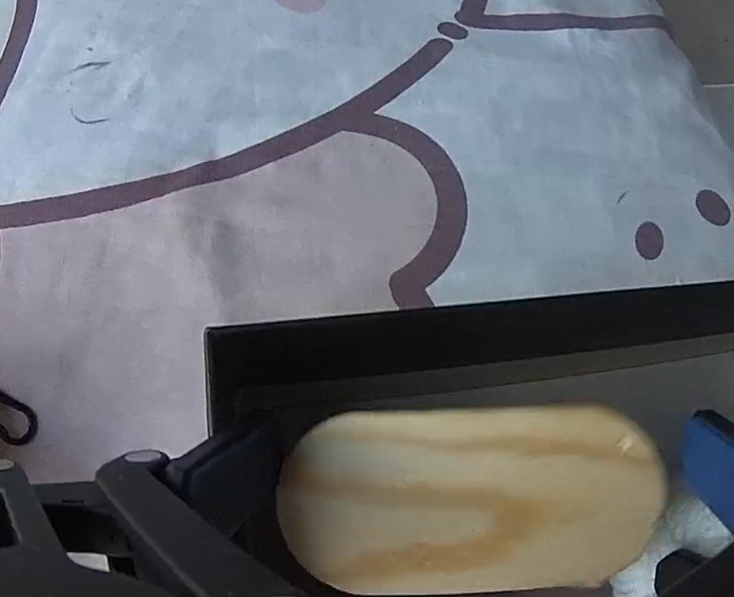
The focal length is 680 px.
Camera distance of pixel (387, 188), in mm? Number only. 261
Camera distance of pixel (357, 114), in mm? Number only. 275
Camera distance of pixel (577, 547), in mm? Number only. 129
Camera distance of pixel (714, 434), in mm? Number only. 117
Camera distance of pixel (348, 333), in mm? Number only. 168
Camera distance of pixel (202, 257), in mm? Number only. 240
